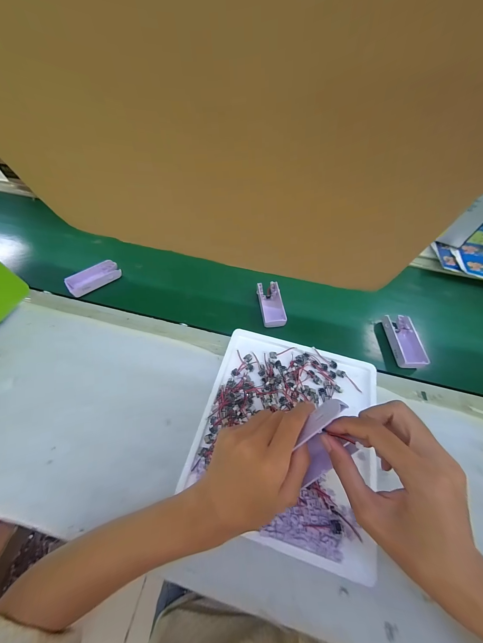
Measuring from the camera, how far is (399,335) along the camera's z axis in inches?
17.73

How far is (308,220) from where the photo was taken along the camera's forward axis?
1.956 ft

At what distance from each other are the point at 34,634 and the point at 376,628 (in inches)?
13.16

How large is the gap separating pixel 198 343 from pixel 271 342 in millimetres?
140

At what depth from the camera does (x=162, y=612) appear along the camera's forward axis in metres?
0.359

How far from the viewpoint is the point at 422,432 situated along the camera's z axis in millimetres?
174

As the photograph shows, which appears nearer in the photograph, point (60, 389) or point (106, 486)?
point (106, 486)

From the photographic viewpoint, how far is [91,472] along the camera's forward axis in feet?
1.058

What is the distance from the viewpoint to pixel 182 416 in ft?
1.209

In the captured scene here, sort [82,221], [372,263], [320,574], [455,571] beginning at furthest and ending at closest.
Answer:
[372,263] > [82,221] > [320,574] > [455,571]

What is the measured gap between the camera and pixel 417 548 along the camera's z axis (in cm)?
14.8

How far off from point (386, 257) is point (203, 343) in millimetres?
427

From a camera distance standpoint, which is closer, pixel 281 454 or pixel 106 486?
pixel 281 454

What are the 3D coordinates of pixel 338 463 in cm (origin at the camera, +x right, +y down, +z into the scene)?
(8.2, 12.1, 19.1)

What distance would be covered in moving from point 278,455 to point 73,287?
549 millimetres

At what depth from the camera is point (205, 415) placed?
337 millimetres

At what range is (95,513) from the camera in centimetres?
30.0

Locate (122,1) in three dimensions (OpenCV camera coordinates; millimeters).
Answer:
(-191, -516, 363)

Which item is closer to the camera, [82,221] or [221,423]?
[221,423]

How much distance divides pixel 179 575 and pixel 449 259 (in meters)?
0.801

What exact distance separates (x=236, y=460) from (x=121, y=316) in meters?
0.391

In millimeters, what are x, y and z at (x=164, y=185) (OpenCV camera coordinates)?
(-188, -335, 552)

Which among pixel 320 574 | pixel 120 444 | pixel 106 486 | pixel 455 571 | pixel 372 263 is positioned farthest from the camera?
pixel 372 263
